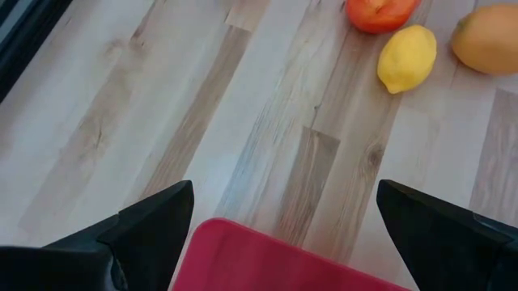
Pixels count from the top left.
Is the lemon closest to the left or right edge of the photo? Right
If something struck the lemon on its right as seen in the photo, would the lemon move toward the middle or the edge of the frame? The middle
